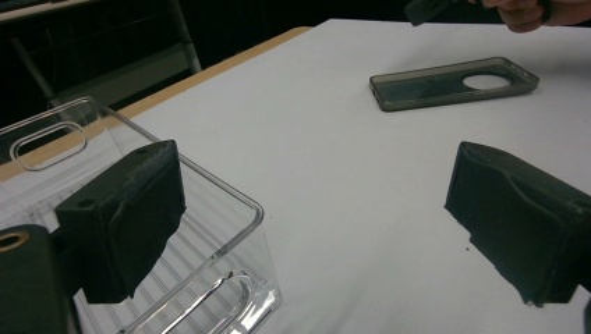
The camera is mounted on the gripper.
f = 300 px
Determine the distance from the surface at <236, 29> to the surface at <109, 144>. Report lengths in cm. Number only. 243.1
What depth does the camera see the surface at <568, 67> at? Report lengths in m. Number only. 0.362
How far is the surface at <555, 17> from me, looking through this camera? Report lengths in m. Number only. 0.311
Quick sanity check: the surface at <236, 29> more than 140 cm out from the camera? Yes.
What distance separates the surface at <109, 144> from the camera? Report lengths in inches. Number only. 11.7
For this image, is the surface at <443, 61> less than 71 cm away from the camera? Yes.
